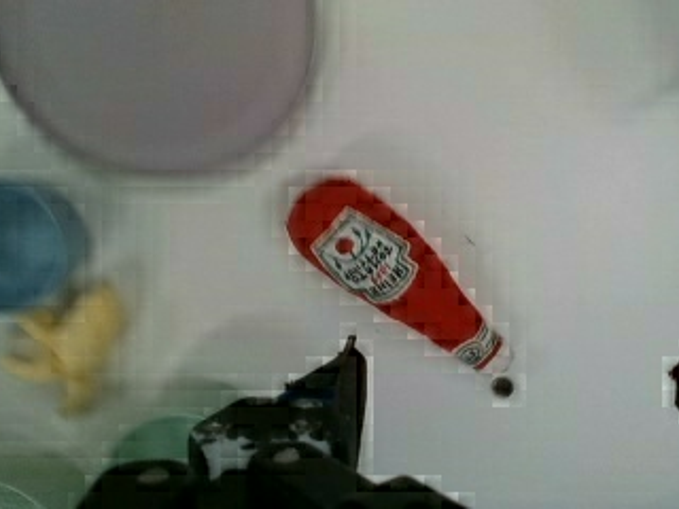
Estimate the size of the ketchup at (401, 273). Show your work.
True size ~ 19.0 cm
Edges: (302, 197), (510, 358)
Size in the image = sqrt((510 - 302)**2 + (358 - 197)**2) = 263 px
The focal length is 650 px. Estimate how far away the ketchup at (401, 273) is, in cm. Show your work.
Depth = focal length * true size / size in the image = 650 * 19.0 / 263 = 47.0 cm
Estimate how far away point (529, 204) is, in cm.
47.8
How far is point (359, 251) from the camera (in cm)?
43.9
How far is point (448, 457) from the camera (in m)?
0.486
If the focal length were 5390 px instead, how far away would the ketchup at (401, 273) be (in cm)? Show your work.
Depth = focal length * true size / size in the image = 5390 * 19.0 / 263 = 389.4 cm
